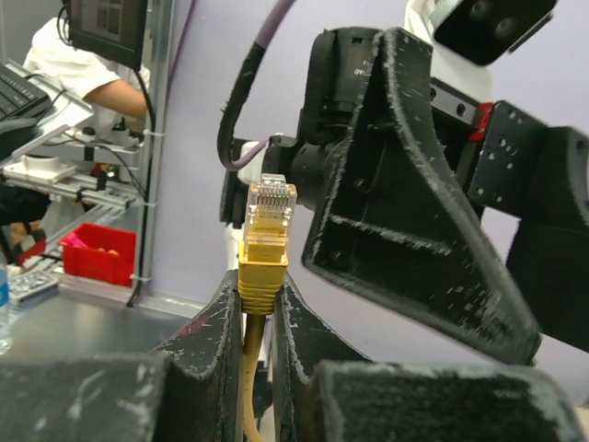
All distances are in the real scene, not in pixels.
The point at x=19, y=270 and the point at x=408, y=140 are 92 centimeters apart.
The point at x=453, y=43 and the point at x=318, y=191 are 11 centimeters apart.
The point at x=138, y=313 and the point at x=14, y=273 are 28 centimeters apart.
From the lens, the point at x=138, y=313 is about 80 centimeters away.
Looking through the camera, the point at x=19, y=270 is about 81 centimeters away.
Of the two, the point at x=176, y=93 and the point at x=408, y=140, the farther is the point at x=176, y=93.
